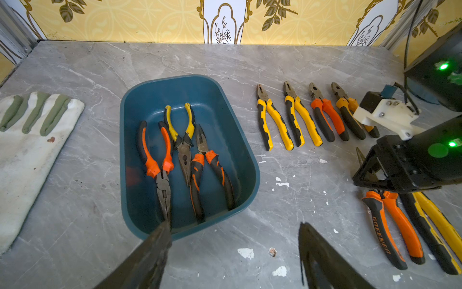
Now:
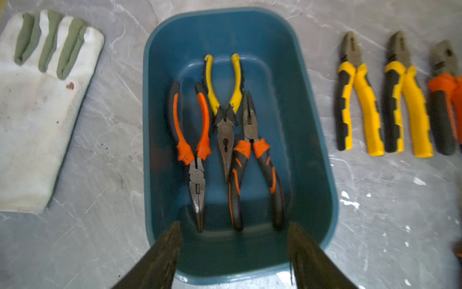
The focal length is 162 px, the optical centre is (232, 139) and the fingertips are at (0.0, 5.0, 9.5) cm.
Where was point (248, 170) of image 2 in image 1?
[203, 173]
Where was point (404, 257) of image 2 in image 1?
[328, 213]
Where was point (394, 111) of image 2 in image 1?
[293, 121]
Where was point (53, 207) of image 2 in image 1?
[17, 246]
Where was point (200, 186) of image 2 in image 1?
[166, 192]
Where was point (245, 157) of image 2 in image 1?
[200, 164]
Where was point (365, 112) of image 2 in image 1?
[278, 125]
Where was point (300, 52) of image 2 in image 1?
[225, 95]
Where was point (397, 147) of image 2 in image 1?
[301, 140]
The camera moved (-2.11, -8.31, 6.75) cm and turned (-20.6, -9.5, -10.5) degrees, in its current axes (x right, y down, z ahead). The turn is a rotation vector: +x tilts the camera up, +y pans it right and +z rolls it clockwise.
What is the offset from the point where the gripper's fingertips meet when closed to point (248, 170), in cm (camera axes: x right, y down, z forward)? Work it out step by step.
Same point in image 1: (203, 173)
Lens distortion: small
Without the rotation = (203, 173) rotated by (20.6, 9.5, 10.5) degrees = (230, 111)
Disparity in y = 111 - 170 = -59 px
Pixels from centre = 111 - 139 = -28 px
Depth = (focal length * move down - pixels from centre * move ahead) / disparity = (162 * (-8.31) - (-28) * 6.75) / (-59) = (-1346.22 - (-189)) / (-59) = -1157.22 / (-59) = 19.6 cm
Right of the camera: about 1.9 cm
Down from the camera: about 3.5 cm
Offset = (right, down, depth) - fingertips = (1.9, 3.5, 19.6) - (0.0, 5.0, 9.5) = (1.9, -1.5, 10.1) cm
Would closing now pinch that exact spot? no
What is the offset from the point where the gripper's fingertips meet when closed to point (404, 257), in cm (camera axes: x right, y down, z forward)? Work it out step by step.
Same point in image 1: (328, 213)
Lens distortion: small
Without the rotation = (328, 213) rotated by (20.6, 9.5, 10.5) degrees = (344, 173)
Disparity in y = 173 - 257 = -84 px
Pixels from centre = 173 - 139 = 34 px
Depth = (focal length * move down - pixels from centre * move ahead) / disparity = (162 * (-8.31) - 34 * 6.75) / (-84) = (-1346.22 - 229.5) / (-84) = -1575.72 / (-84) = 18.8 cm
Right of the camera: about 20.1 cm
Down from the camera: about 12.8 cm
Offset = (right, down, depth) - fingertips = (20.1, 12.8, 18.8) - (0.0, 5.0, 9.5) = (20.1, 7.8, 9.3) cm
Would closing now pinch that exact spot? no
